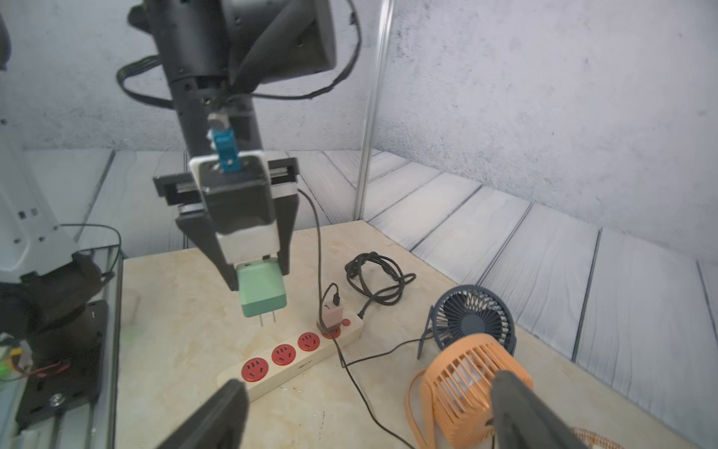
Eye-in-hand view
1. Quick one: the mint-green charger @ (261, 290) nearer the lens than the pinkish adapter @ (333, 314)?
yes
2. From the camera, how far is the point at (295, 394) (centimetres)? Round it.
36 cm
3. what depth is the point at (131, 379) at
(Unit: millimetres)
344 mm
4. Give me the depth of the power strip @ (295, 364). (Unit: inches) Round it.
15 in
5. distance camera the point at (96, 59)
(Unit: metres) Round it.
0.49 m
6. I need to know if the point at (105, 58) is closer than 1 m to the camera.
yes
